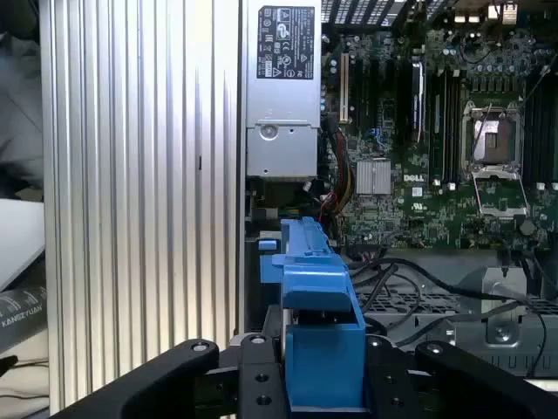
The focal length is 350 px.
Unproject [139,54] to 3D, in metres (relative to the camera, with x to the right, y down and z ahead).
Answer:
(-0.187, -0.216, 0.463)

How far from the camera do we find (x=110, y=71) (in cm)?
46.3

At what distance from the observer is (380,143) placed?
44.4 cm

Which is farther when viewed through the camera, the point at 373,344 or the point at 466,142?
the point at 466,142

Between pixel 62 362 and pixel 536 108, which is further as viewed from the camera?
pixel 62 362

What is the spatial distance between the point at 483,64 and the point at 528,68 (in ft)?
0.19

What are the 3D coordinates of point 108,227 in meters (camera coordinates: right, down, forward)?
(-0.231, 0.018, 0.468)

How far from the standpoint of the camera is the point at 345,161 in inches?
15.06

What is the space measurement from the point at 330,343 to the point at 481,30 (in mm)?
493

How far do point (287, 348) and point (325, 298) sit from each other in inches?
0.72

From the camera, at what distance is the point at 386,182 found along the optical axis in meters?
0.44

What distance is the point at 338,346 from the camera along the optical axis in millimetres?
99

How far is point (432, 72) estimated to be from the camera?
434 mm

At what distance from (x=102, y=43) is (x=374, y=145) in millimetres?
389

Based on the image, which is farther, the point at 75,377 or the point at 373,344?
the point at 75,377

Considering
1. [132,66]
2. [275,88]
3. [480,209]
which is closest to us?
[275,88]

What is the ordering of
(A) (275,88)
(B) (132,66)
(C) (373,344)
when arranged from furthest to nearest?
1. (B) (132,66)
2. (A) (275,88)
3. (C) (373,344)

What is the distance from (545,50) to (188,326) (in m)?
0.59

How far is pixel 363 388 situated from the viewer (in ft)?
0.32

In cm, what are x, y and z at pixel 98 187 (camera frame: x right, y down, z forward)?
(-24.4, -3.7, 46.7)

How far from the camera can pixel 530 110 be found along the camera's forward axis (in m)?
0.44

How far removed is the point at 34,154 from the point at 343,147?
1.932 feet

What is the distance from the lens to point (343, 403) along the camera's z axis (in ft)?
0.33
